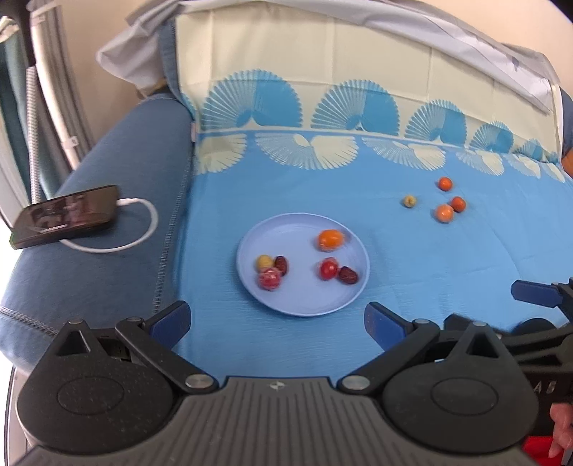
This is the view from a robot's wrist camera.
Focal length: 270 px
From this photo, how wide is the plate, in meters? Approximately 0.200 meters.
